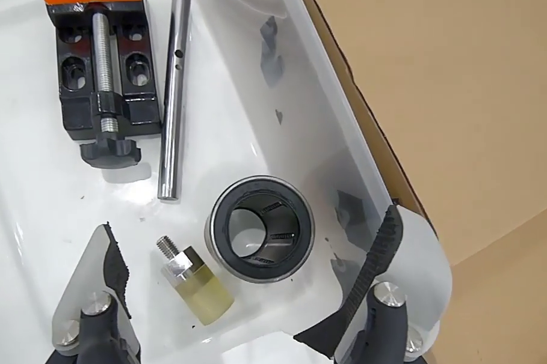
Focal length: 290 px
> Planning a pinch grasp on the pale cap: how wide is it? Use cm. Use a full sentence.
For the pale cap, the width is 2 cm.
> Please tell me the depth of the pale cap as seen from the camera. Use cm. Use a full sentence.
Looking through the camera, the pale cap is about 17 cm away.
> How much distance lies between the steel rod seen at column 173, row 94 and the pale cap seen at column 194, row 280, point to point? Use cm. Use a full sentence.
The Euclidean distance from the steel rod to the pale cap measures 12 cm.
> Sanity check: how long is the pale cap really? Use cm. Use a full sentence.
The maximum extent of the pale cap is roughly 6 cm.
